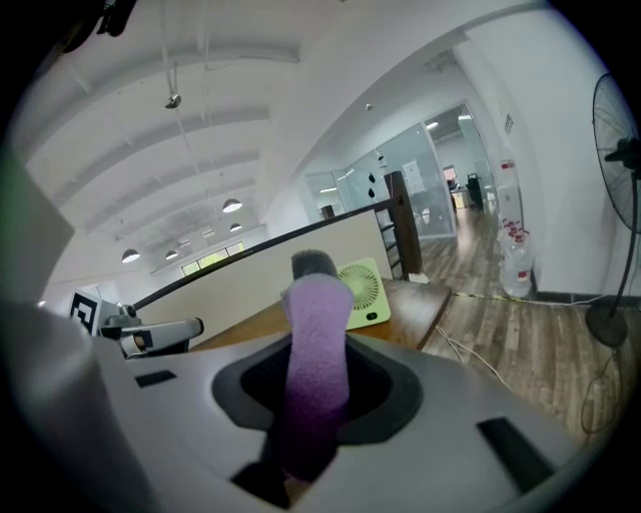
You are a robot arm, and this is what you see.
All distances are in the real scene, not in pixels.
Q: Point column 344, row 190 from point column 291, row 178, distance? Tell me briefly.
A: About 1.67 m apart.
Q: What's the camera depth reading for the purple cloth? Answer in a sentence. Not visible? Then just say "absent".
A: It's roughly 0.07 m from the lens.
Q: Can you tell how far point column 200, row 221 is from the camera? Tell me briefly.
A: Depth: 4.52 m.
